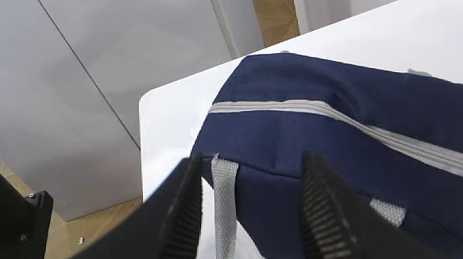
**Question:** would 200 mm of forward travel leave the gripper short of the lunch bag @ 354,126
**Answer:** Nope.

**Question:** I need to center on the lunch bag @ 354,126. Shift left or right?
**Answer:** Right.

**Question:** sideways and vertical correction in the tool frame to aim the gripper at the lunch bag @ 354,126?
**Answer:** Right: 75 mm, then down: 57 mm.

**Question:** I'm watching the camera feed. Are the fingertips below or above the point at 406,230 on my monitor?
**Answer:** Above.

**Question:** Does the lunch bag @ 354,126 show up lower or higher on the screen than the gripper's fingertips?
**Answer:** Higher.

